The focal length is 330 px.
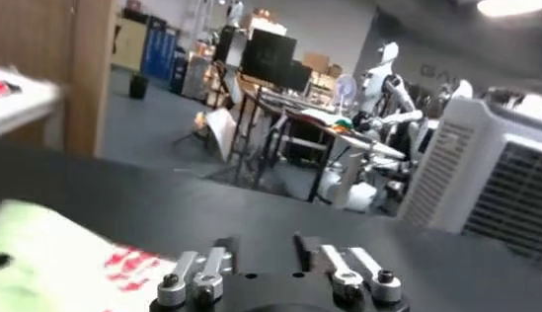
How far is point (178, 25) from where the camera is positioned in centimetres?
685.3

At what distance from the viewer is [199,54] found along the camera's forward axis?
6.240 metres

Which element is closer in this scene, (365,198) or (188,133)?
(365,198)

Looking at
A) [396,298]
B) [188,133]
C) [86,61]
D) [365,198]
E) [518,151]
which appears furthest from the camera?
[188,133]

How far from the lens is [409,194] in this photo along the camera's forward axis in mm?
1587

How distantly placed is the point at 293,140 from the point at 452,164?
2774 millimetres

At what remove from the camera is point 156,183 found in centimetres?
53.6

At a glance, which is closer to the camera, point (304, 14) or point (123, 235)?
point (123, 235)

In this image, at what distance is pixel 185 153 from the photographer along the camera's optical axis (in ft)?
10.372

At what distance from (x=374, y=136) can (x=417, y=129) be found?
619 millimetres

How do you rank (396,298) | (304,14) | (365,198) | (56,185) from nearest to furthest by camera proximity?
(396,298) < (56,185) < (365,198) < (304,14)

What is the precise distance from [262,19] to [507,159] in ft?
21.310

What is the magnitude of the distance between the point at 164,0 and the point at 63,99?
6.637 metres

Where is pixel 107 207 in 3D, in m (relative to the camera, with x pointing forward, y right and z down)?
(0.424, -0.221, 0.070)

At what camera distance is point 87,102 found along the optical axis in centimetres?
97.5

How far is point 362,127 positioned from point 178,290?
8.842 ft

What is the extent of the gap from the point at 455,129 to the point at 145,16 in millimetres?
6958

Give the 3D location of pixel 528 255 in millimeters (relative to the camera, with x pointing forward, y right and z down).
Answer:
(1270, 986, 380)

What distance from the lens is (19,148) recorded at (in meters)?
0.496

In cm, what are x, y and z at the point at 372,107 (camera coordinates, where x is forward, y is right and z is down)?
(287.8, 88.1, -42.3)

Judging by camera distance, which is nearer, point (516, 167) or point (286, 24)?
point (516, 167)

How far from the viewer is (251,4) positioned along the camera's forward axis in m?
6.881

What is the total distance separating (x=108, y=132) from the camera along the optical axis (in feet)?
10.075
